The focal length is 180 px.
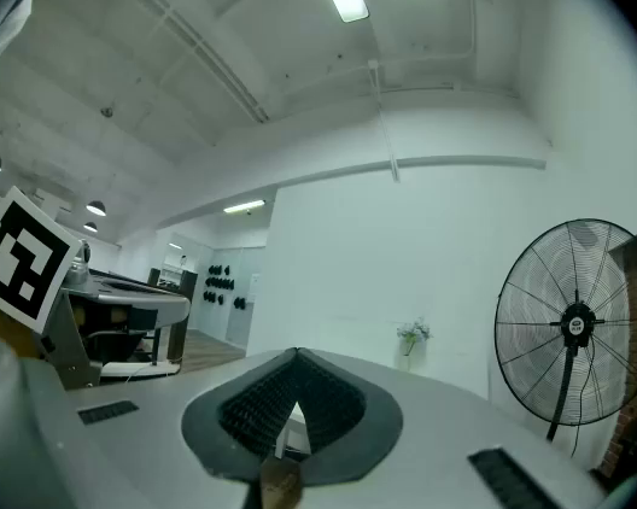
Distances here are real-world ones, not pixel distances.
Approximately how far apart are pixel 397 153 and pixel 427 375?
1419mm

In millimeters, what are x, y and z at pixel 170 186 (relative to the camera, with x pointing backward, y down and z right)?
(-3004, -1475, -3050)

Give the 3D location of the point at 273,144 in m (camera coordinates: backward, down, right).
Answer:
(-1.853, -1.254, -0.489)

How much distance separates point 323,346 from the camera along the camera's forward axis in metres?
1.040

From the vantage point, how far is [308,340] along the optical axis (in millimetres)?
1087

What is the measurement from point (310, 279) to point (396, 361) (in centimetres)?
72.2

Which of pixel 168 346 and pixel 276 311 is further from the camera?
pixel 168 346

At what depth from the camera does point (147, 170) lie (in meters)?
3.106

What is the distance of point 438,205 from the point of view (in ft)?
3.432

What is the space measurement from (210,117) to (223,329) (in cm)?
422.6

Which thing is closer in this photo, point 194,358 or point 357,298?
point 357,298

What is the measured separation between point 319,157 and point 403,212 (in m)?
0.874

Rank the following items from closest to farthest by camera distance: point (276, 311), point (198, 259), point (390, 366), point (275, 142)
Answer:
point (390, 366)
point (276, 311)
point (275, 142)
point (198, 259)

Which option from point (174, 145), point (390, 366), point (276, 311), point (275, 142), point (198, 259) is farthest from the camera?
point (198, 259)

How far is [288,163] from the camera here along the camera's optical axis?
5.345 feet

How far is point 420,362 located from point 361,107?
2115mm

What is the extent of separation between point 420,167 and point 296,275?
118.5cm

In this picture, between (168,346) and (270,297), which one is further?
(168,346)

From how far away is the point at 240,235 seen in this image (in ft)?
13.442

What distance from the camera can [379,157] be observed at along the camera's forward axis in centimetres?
125.9

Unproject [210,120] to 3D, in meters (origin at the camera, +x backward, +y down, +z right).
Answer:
(-2.185, -2.118, -1.615)

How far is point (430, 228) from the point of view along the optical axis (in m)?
1.028

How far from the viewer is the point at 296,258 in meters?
1.319
